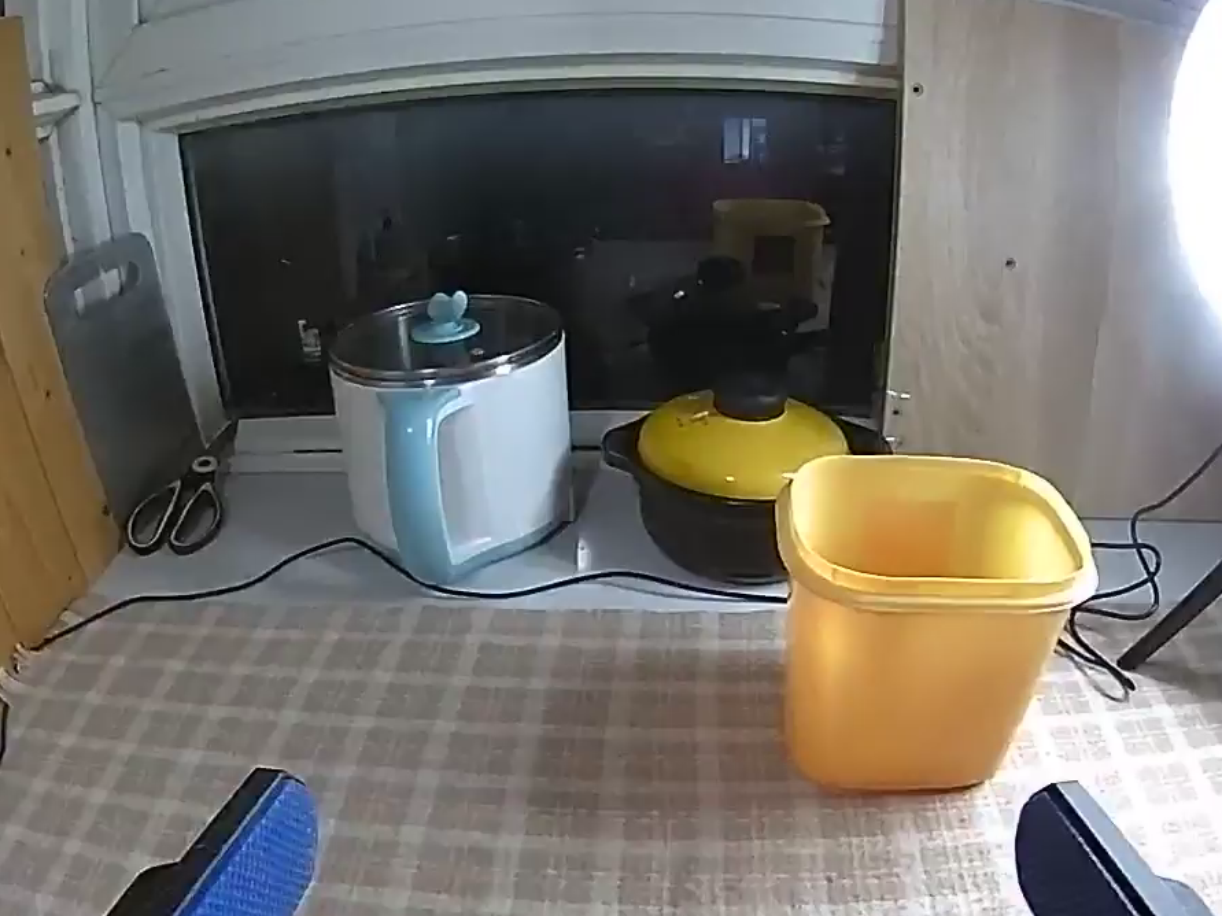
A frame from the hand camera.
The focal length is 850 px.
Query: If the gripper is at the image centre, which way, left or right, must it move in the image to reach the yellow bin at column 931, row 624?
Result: right
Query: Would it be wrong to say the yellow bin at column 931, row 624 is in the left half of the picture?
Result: yes
